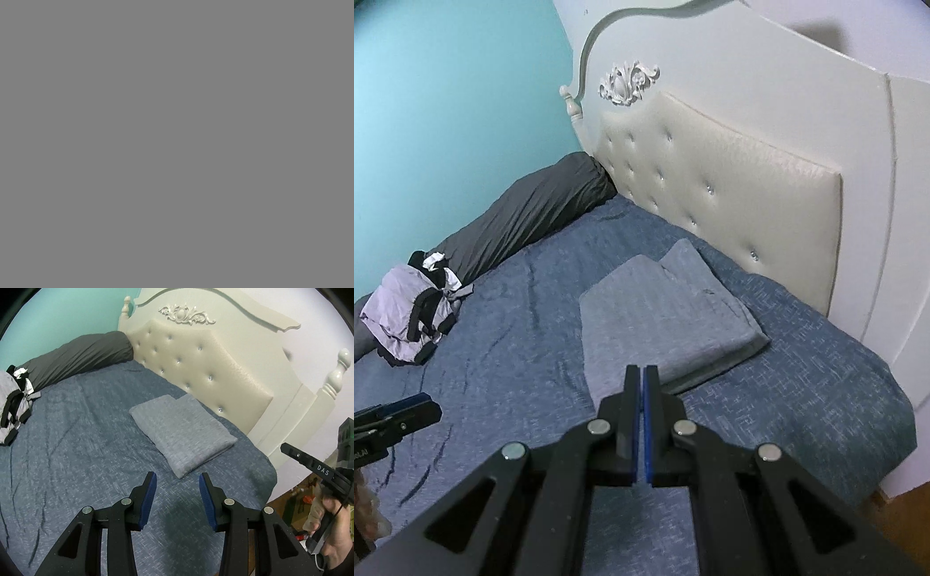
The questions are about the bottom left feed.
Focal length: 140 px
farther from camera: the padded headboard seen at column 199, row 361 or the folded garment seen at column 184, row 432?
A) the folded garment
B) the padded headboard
B) the padded headboard
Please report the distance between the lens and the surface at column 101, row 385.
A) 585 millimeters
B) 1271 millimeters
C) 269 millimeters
A) 585 millimeters
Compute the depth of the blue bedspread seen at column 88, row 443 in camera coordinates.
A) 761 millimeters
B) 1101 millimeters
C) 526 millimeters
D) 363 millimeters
D) 363 millimeters
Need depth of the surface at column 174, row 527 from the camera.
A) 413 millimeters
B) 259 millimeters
B) 259 millimeters
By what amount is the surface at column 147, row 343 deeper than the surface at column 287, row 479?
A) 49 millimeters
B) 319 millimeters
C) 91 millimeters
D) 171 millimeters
D) 171 millimeters
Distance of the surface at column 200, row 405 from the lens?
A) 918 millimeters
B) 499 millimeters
B) 499 millimeters
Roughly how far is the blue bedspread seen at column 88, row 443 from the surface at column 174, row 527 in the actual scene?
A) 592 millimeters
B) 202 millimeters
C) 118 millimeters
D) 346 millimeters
D) 346 millimeters
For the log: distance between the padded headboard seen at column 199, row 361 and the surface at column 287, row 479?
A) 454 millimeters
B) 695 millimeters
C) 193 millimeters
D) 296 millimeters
B) 695 millimeters
